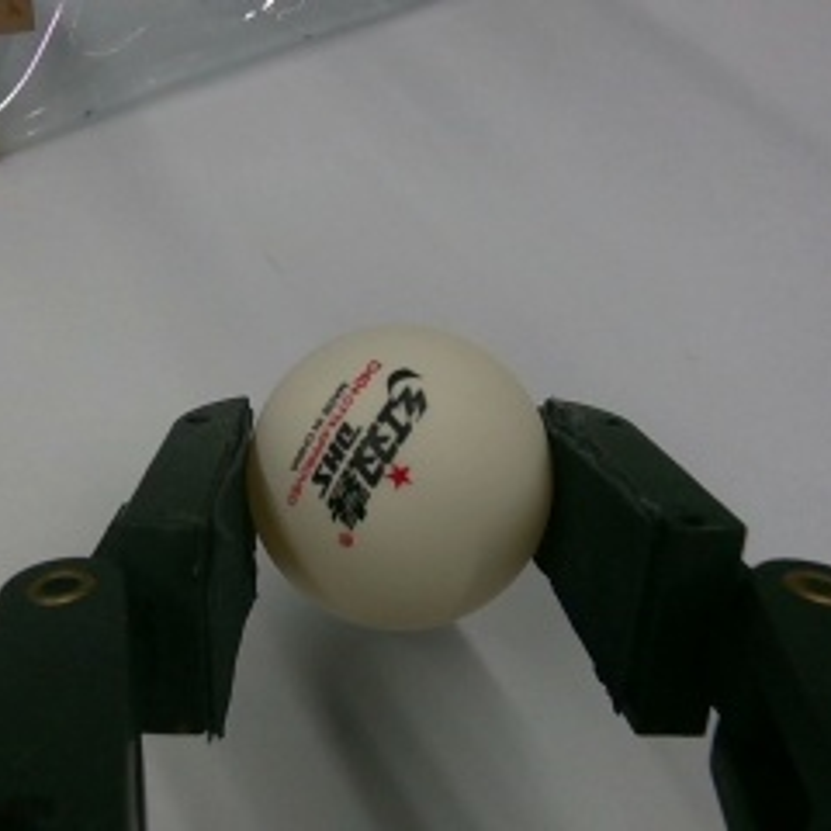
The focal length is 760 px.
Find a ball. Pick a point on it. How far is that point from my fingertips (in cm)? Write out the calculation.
Where the fingertips would meet: pixel (394, 458), depth ≈ 11.2 cm
Ball: pixel (399, 455), depth ≈ 6.9 cm
Ahead = object depth − fingertip depth = 6.9 − 11.2 = -4.3 cm
Right of the fingertips ≈ -0.3 cm
Down from the fingertips ≈ -0.3 cm
Straight-line distance = √(ahead² + right² + down²) = √((-4.3)² + (-0.3)² + (-0.3)²) = 4.3 cm
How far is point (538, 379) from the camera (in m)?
0.152
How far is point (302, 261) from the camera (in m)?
0.166
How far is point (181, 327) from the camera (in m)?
0.156
